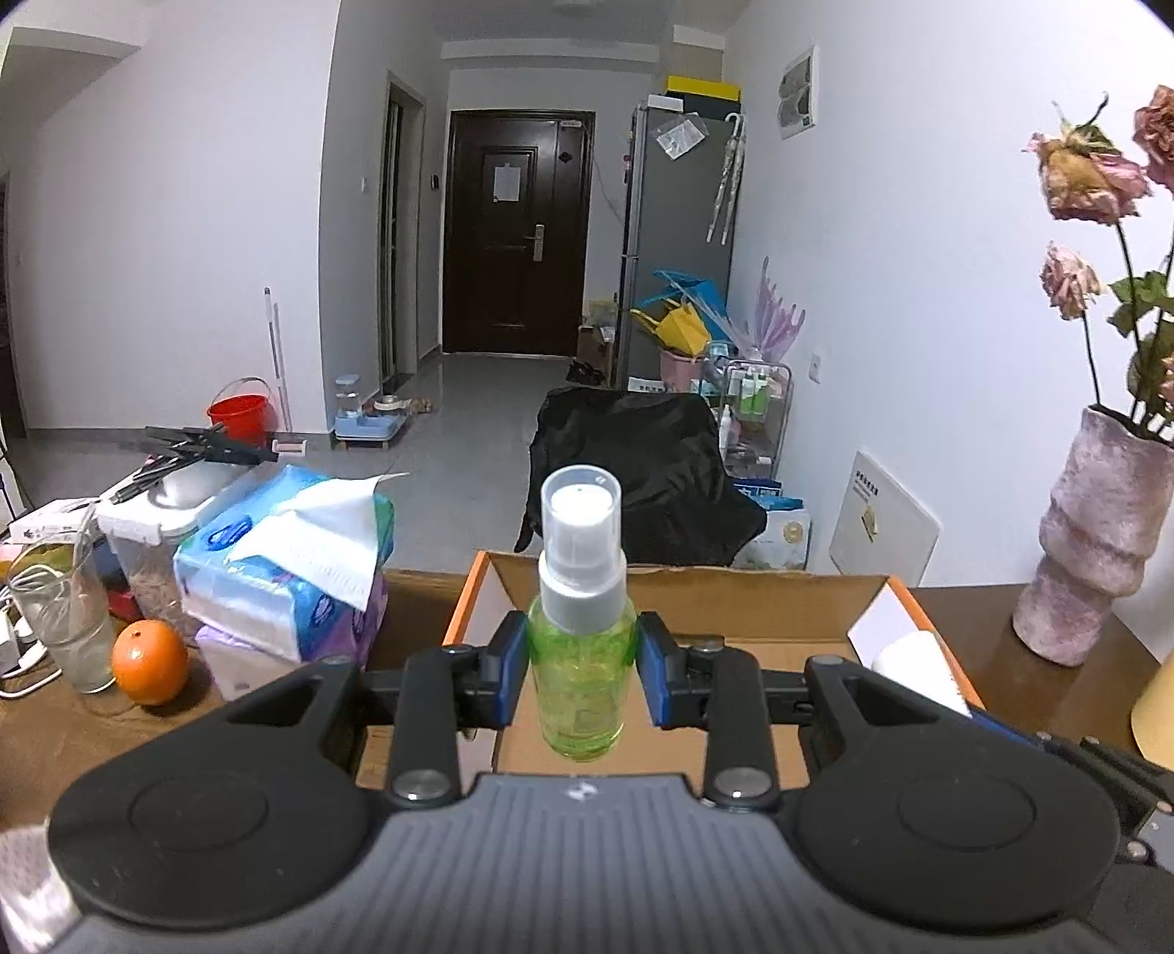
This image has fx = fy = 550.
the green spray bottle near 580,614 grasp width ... 2.6cm.
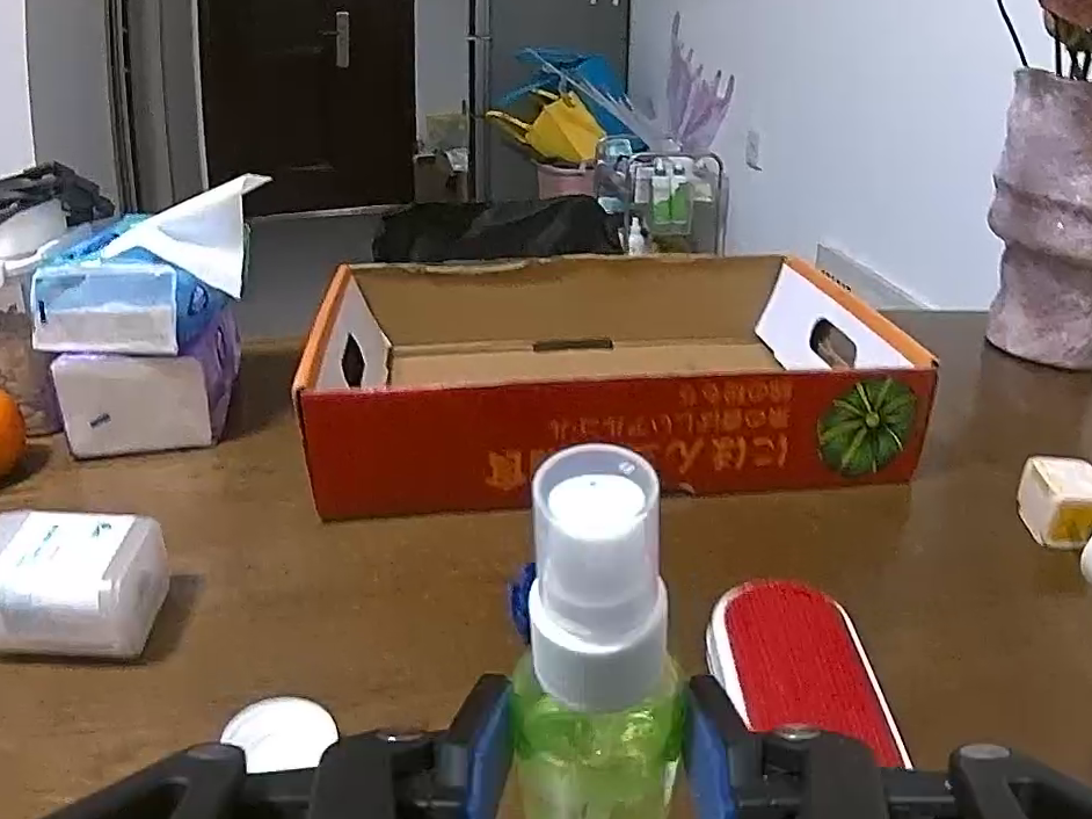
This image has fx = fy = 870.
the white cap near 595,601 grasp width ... 1.7cm.
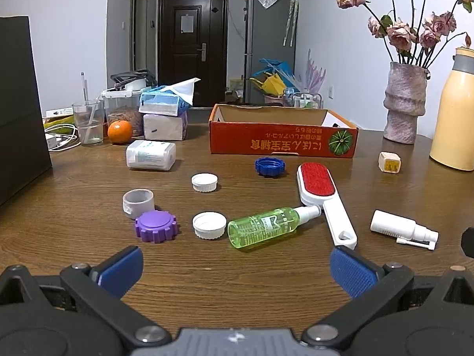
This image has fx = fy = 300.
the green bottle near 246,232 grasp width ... 3.1cm.
